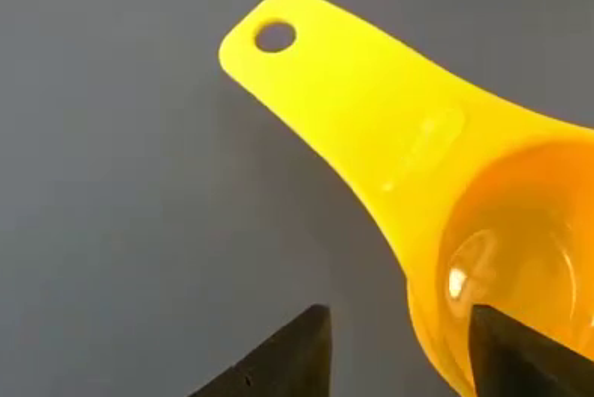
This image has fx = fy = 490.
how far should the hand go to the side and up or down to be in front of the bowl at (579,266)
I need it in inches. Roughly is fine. right 2 inches, then up 0 inches
